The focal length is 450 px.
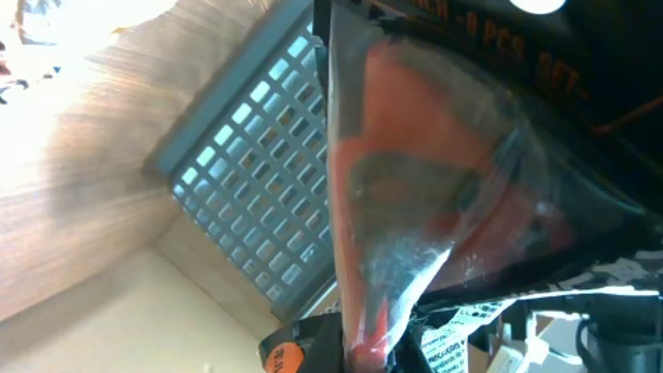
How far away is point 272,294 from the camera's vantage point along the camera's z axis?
58.6cm

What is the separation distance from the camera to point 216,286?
0.981m

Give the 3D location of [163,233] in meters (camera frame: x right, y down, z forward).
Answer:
(-0.339, 0.094, 0.956)

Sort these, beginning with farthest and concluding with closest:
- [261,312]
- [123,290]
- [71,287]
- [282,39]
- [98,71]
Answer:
1. [261,312]
2. [123,290]
3. [71,287]
4. [282,39]
5. [98,71]

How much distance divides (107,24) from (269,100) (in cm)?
27.6

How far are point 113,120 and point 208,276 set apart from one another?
1.941ft

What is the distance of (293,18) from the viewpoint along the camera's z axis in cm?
55.3

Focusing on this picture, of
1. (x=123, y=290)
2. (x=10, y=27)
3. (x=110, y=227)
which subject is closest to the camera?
(x=10, y=27)

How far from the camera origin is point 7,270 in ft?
1.673

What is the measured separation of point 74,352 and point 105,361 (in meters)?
0.043

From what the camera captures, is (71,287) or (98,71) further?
(71,287)

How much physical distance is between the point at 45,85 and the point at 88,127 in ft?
0.301

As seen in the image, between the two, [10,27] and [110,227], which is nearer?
[10,27]

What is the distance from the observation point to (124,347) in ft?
2.356

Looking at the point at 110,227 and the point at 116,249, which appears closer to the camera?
the point at 110,227

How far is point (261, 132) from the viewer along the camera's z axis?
0.569 meters

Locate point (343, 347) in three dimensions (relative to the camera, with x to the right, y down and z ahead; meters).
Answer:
(0.002, 0.029, 0.082)

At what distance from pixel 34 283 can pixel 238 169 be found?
29.2 cm

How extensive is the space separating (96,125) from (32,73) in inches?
6.02

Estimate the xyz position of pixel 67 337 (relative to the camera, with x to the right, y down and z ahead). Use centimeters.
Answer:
(-36.3, 20.9, 66.1)

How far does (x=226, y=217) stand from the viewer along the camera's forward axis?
0.587 metres

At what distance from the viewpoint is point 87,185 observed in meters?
0.509

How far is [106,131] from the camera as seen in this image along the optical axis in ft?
1.481
